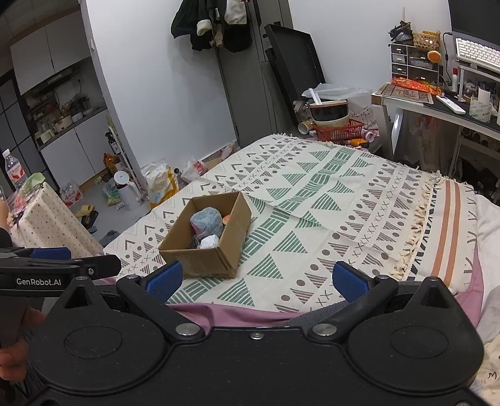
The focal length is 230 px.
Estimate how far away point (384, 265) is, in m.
0.41
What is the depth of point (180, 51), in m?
1.37
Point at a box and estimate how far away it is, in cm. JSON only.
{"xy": [221, 261], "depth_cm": 43.9}
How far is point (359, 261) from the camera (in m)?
0.44
